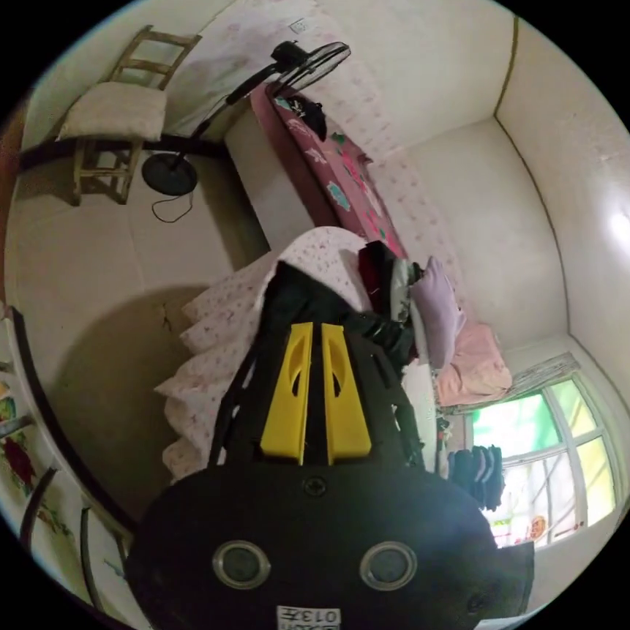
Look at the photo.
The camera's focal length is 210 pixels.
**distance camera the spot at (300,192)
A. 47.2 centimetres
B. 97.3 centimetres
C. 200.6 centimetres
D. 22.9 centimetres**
B.

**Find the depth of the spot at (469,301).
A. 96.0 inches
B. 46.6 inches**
A.

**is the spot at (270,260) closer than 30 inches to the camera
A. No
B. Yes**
B.

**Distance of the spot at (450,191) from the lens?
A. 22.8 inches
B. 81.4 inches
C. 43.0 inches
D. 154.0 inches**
B.

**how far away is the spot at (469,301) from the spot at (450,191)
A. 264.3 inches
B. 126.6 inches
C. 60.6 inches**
C.

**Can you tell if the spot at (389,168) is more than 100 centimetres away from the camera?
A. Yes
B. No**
A.

